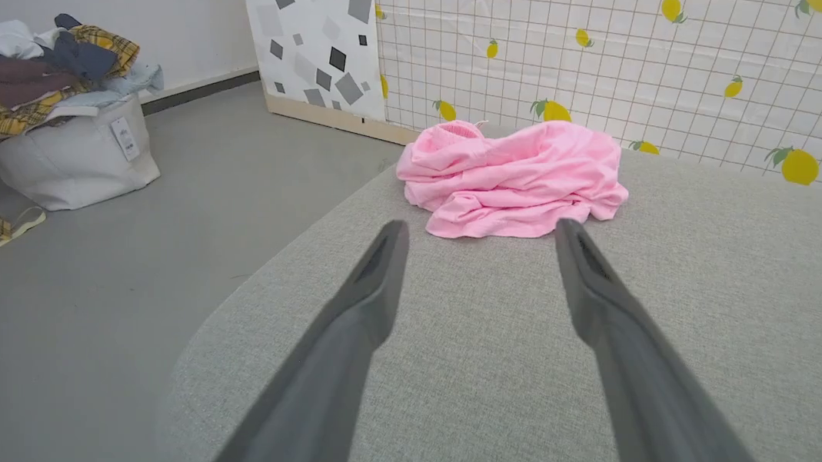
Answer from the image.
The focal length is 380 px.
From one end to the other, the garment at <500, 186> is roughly twenty-one centimetres.
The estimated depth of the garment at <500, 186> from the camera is thirty-four centimetres.
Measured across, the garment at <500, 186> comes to nine centimetres.
